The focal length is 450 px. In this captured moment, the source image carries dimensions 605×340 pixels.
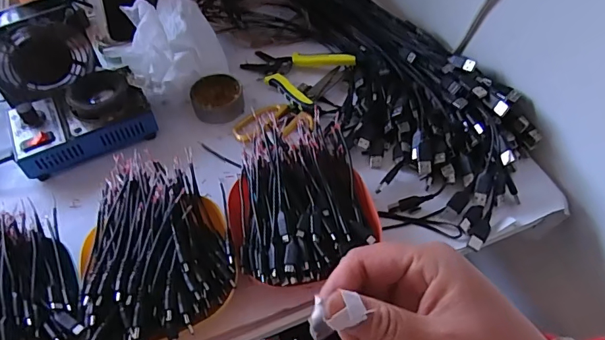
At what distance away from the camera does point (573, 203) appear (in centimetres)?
48.4

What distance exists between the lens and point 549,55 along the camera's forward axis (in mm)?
450

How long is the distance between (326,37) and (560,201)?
36.0 cm

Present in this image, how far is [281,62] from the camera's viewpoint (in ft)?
2.011

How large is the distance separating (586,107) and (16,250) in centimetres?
54.4

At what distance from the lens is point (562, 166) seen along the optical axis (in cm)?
48.2

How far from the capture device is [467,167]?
0.476 metres

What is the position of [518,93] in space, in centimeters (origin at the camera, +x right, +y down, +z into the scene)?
(23.9, -8.5, 50.0)

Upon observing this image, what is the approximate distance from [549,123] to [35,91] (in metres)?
0.605

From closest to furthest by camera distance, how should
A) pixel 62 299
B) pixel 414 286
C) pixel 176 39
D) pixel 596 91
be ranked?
pixel 414 286 < pixel 62 299 < pixel 596 91 < pixel 176 39

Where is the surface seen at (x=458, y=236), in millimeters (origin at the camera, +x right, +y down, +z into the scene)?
(153, 65, 446)

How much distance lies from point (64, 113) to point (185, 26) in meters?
0.183

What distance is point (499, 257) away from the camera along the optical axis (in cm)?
64.1

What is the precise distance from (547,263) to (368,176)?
0.249 metres

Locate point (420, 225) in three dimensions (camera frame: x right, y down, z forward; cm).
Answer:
(11.9, 5.6, 45.7)

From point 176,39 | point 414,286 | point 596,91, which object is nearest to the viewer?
point 414,286

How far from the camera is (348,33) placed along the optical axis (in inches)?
24.76

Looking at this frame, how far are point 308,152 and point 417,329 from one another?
0.262 meters

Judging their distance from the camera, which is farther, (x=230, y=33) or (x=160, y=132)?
(x=230, y=33)

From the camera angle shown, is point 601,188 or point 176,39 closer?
point 601,188

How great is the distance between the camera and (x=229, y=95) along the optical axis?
576mm

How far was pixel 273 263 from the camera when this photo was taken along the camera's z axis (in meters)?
0.388

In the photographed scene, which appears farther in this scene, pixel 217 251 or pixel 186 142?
pixel 186 142
